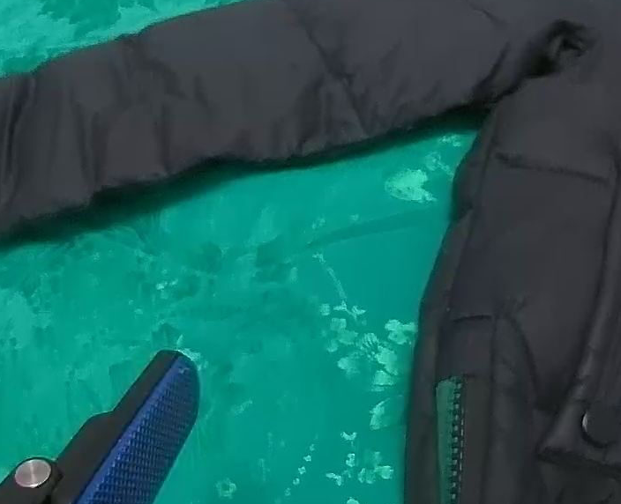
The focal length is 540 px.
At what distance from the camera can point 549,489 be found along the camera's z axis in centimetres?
13.8

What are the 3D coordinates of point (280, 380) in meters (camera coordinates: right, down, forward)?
(-0.012, 0.048, 0.202)

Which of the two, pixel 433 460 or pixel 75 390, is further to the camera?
pixel 75 390

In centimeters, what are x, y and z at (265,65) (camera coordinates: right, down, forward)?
(-2.8, -10.2, 29.2)

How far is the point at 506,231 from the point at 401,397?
7.2 cm

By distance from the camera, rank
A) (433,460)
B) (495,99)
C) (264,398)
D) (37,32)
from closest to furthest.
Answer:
(433,460) < (264,398) < (495,99) < (37,32)

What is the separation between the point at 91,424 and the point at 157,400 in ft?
0.047

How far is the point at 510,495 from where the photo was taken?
132 mm

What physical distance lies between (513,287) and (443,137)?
12.0cm

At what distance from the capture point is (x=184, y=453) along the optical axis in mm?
188

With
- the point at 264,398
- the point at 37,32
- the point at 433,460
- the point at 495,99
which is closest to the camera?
the point at 433,460

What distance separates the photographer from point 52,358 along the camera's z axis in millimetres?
216

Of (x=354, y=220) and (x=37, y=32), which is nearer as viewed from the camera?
(x=354, y=220)

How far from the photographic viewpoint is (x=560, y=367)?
0.158 metres

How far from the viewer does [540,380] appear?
156mm

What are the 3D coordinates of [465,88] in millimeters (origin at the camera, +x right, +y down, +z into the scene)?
(77, -83, 261)

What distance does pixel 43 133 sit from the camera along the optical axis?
28.2cm

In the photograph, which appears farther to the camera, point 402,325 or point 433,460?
point 402,325

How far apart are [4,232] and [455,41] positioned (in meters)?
0.263

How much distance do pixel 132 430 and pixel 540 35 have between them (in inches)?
11.29

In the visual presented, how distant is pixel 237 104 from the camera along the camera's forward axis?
0.276 meters

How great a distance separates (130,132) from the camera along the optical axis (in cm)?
26.9

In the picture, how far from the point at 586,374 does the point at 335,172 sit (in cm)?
15.1
